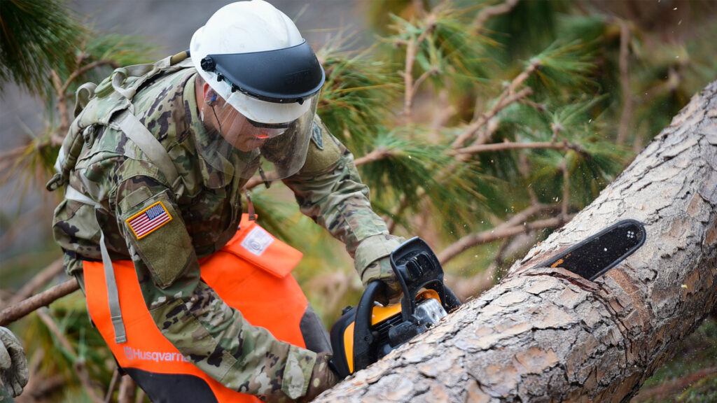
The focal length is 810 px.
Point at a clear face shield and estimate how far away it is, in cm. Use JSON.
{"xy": [263, 108], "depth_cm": 157.3}
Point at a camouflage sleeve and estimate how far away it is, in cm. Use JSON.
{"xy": [199, 302], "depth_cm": 168.5}
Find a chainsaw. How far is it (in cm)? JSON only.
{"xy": [439, 301], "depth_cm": 167.3}
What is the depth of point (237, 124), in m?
1.60
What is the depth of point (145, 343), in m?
1.80
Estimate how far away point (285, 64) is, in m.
1.54
